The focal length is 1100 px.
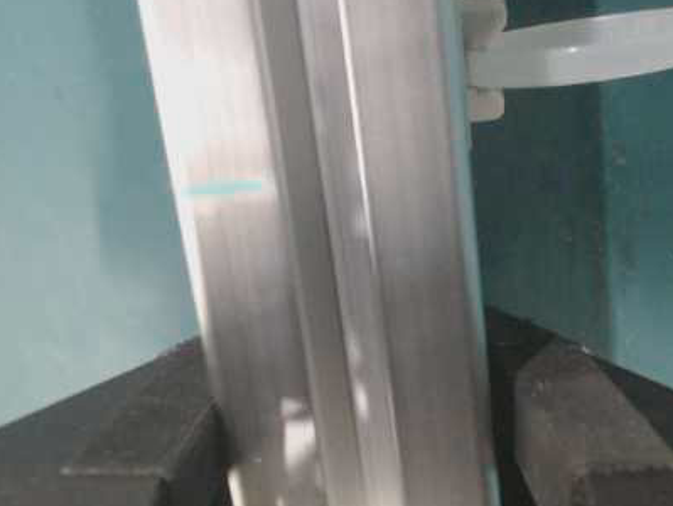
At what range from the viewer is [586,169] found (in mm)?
151

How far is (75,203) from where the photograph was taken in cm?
15.8

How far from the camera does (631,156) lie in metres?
0.149

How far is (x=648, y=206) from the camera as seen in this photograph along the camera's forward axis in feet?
0.498

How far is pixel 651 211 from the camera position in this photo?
152 millimetres

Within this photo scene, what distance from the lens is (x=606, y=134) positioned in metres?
0.148

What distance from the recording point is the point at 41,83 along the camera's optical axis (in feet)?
0.497

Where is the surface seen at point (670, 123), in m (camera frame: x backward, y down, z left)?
(-0.147, -0.017, -0.045)

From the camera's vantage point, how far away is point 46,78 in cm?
15.1

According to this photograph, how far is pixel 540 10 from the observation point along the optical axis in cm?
14.2
